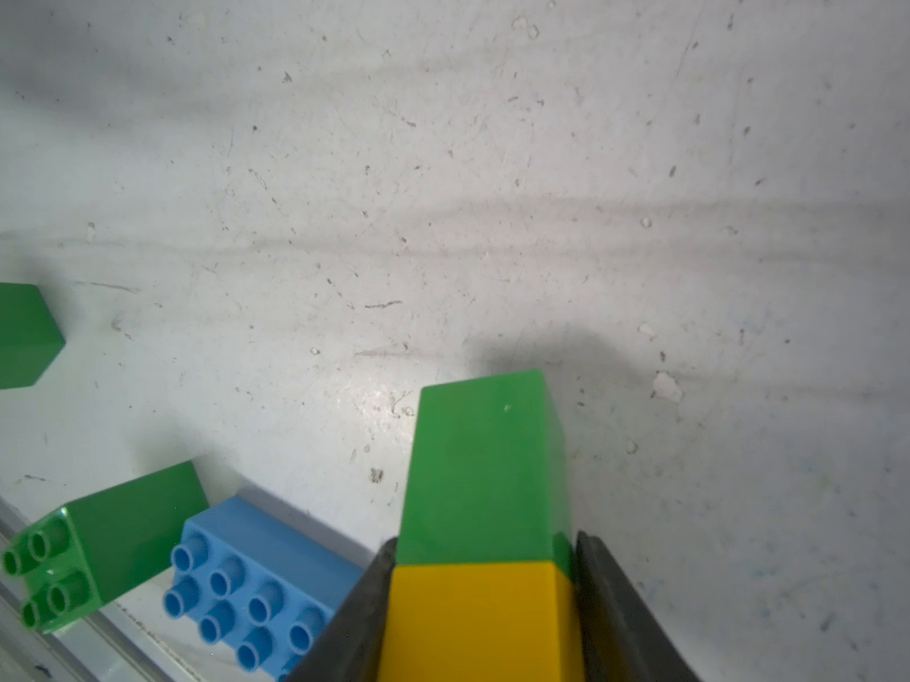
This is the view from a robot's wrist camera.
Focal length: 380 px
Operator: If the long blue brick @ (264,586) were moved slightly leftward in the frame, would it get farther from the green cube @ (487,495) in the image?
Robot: Yes
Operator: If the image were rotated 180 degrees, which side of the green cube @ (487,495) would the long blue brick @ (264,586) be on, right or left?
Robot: Right
